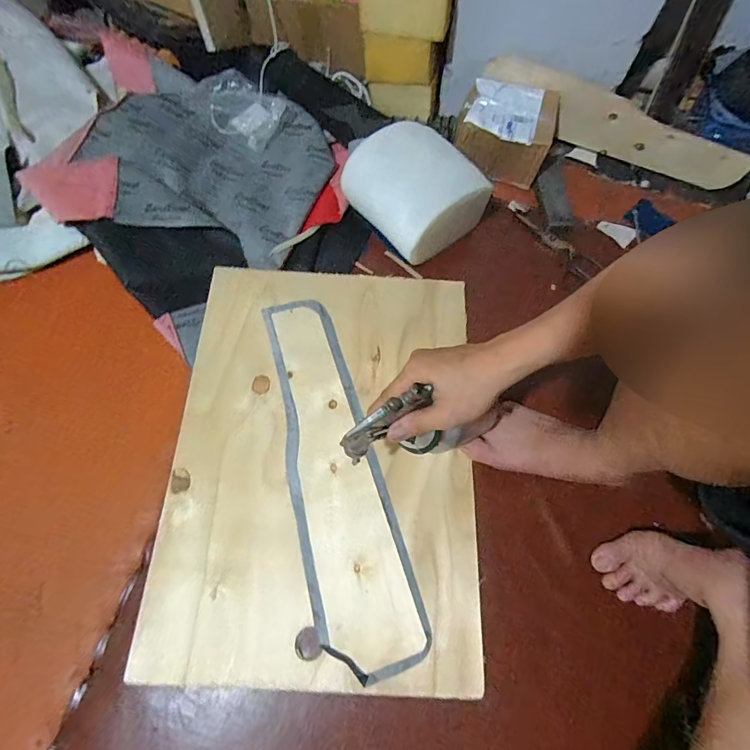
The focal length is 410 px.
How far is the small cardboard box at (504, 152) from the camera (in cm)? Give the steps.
Edge pixels: (455, 135), (555, 135)
Real size ≈ 18.8 cm
Size in pixels = 555 − 455 = 100 px
Distance from the camera = focal length × real size / size in pixels = 410 × 18.8 / 100 = 77.1 cm
